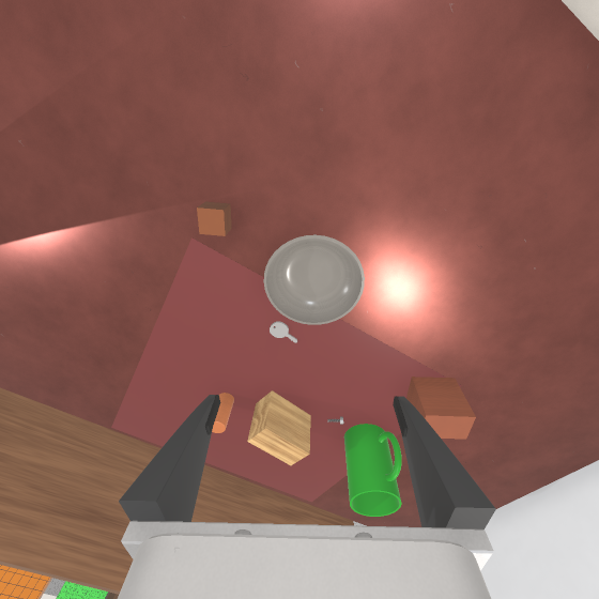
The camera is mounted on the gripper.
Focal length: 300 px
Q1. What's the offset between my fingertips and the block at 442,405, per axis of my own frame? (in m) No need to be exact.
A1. 0.19 m right, 0.21 m down and 0.18 m forward

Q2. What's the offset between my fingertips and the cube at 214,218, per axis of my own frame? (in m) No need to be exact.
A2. 0.10 m left, 0.03 m up and 0.21 m forward

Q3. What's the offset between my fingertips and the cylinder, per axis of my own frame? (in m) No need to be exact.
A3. 0.13 m left, 0.27 m down and 0.21 m forward

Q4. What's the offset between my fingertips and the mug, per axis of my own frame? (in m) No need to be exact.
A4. 0.10 m right, 0.33 m down and 0.16 m forward

